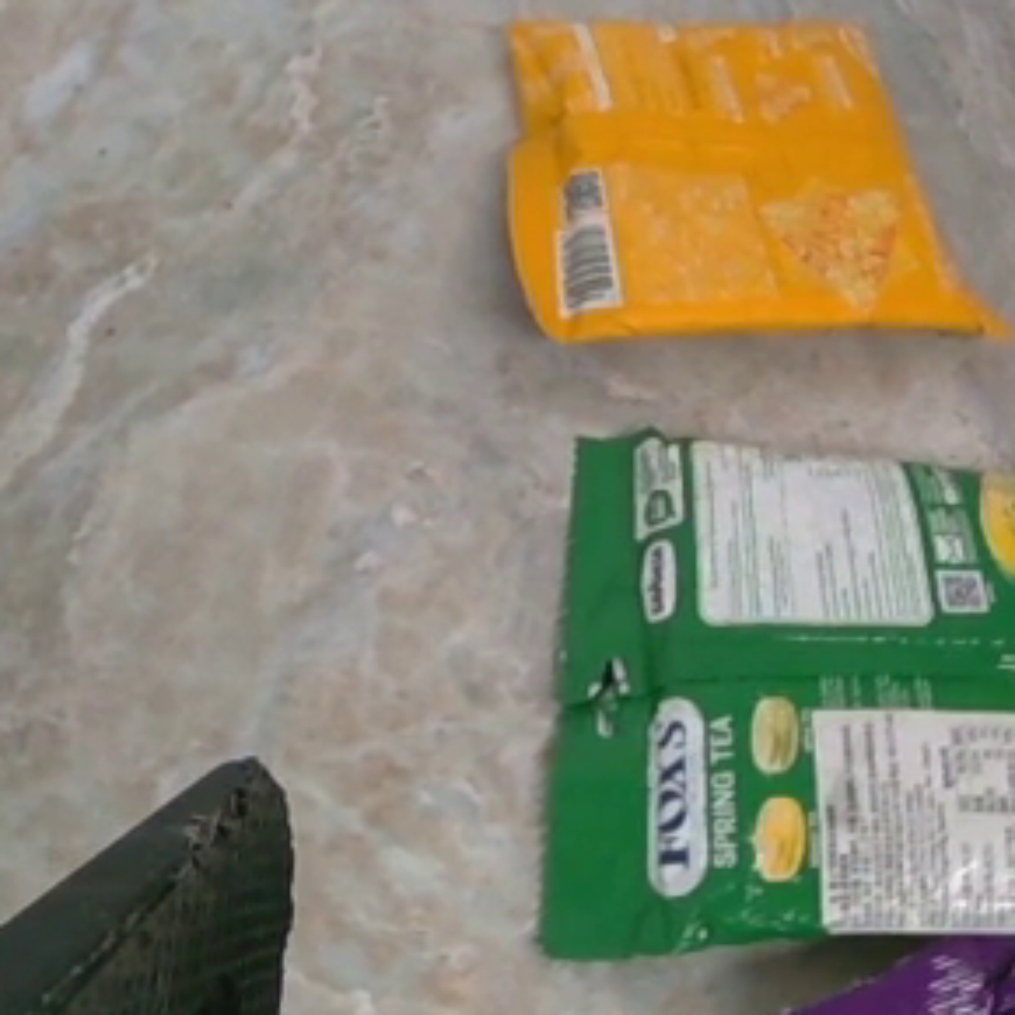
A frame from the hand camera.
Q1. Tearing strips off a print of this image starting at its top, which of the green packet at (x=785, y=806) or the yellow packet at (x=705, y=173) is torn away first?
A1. the yellow packet

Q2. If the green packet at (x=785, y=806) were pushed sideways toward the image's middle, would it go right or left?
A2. left

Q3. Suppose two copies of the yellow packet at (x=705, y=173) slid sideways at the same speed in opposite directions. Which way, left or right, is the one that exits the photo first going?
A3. right

